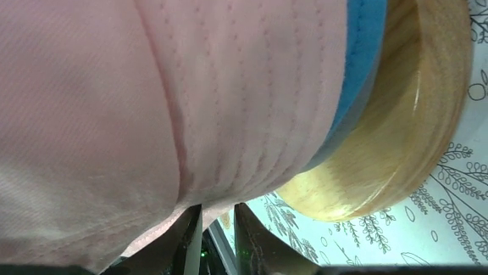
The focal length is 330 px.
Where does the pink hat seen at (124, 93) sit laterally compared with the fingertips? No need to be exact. Left by 0.02 meters
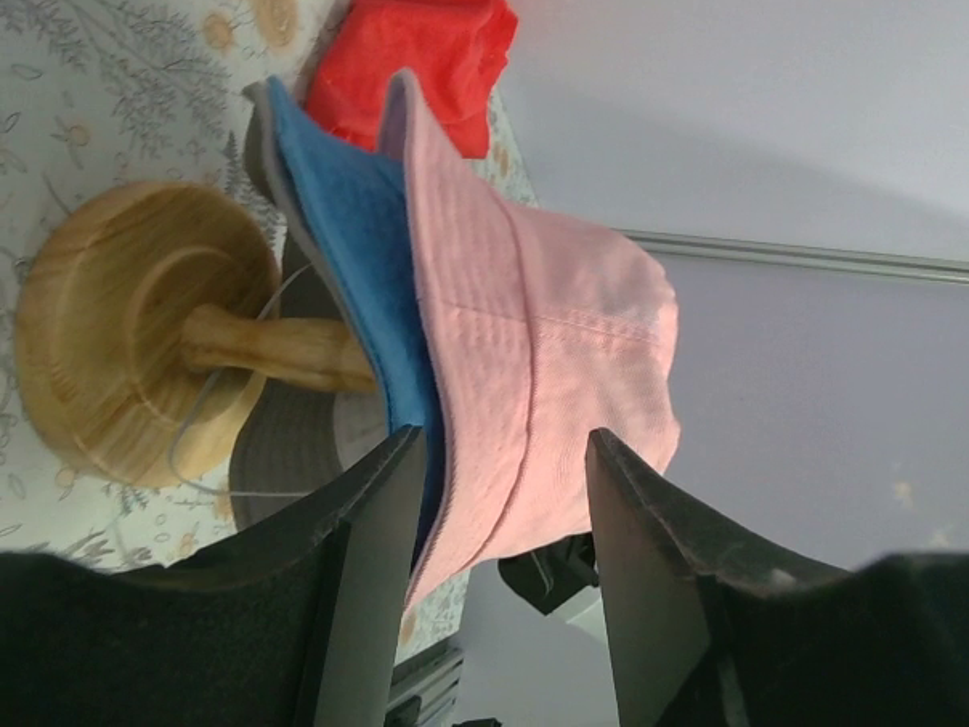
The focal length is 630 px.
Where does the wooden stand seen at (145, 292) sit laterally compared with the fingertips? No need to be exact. Left by 0.16 meters
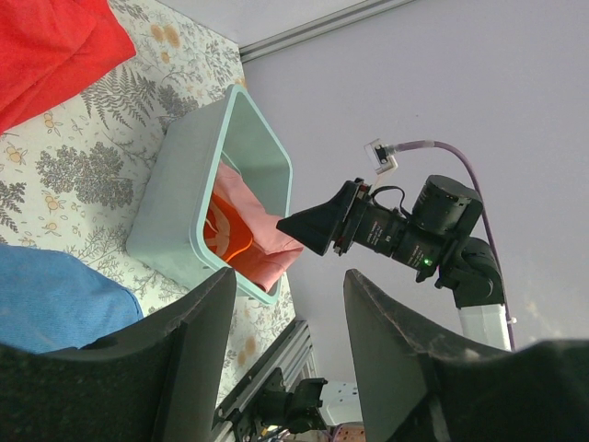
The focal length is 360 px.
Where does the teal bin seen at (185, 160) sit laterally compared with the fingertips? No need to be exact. Left by 0.16 meters
